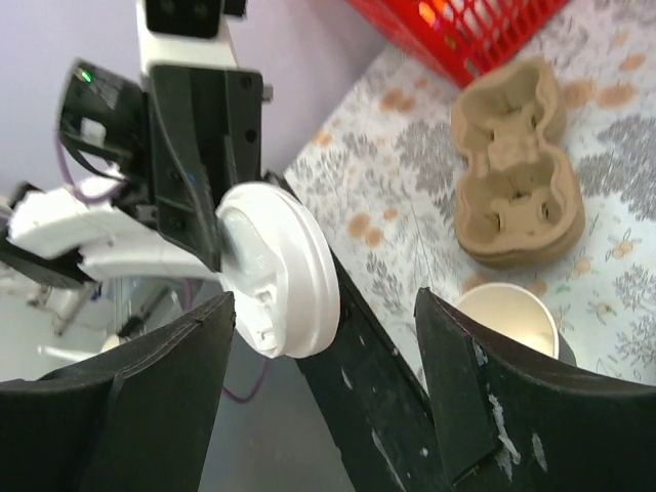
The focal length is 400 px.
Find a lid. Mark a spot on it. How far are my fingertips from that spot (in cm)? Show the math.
Where the fingertips would meet: at (324, 302), depth ≈ 14.9 cm
Lid: at (279, 272), depth ≈ 16.9 cm
Forward = object depth - fingertip depth = 16.9 - 14.9 = 2.0 cm
Right of the fingertips ≈ -1.9 cm
Down from the fingertips ≈ -1.0 cm
Straight-line distance = √(forward² + right² + down²) = √(2.0² + (-1.9)² + (-1.0)²) = 2.9 cm
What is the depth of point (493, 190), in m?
0.405
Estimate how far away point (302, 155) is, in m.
0.767
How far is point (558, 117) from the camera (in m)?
0.368
